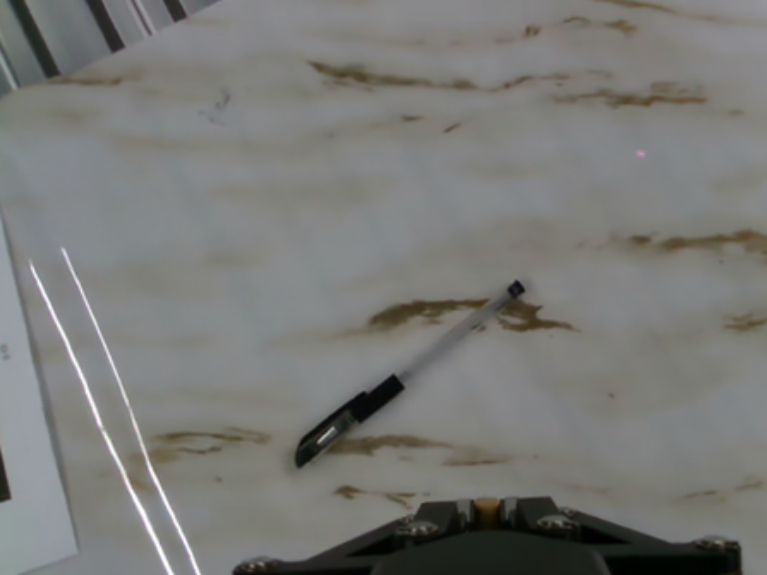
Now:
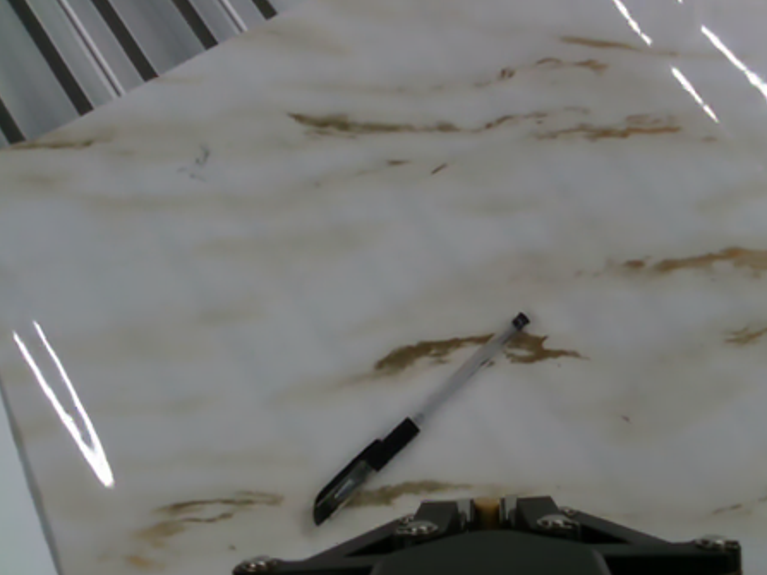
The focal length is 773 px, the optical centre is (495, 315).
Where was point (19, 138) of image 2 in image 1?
[55, 72]
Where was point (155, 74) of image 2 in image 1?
[184, 15]
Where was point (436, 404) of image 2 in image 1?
[424, 363]
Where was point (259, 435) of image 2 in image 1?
[254, 377]
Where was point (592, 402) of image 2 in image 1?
[579, 375]
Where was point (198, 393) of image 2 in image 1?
[200, 332]
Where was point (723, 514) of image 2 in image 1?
[696, 498]
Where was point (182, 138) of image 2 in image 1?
[206, 81]
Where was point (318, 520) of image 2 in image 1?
[299, 463]
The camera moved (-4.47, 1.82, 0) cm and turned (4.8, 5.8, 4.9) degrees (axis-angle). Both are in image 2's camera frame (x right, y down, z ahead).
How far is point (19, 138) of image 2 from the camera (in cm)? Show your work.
Same point in image 1: (55, 72)
Lens distortion: small
Corrected for the turn = (55, 72) rotated by (-4.8, -5.8, -4.9) degrees = (-62, 171)
Parallax in x = -62 - 19 = -81 px
Pixels from centre = -62 - 495 = -557 px
Depth = (focal length * move right - pixels from centre * move ahead) / parallax = (773 * (-4.47) - (-557) * 0) / (-81) = (-3455.31 - 0) / (-81) = -3455.31 / (-81) = 42.7 cm
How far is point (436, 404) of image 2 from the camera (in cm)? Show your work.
Same point in image 1: (424, 363)
Lens distortion: small
Corrected for the turn = (424, 363) rotated by (-4.8, -5.8, -4.9) degrees = (350, 439)
Parallax in x = 350 - 436 = -86 px
Pixels from centre = 350 - 495 = -145 px
Depth = (focal length * move right - pixels from centre * move ahead) / parallax = (773 * (-4.47) - (-145) * 0) / (-86) = (-3455.31 - 0) / (-86) = -3455.31 / (-86) = 40.2 cm
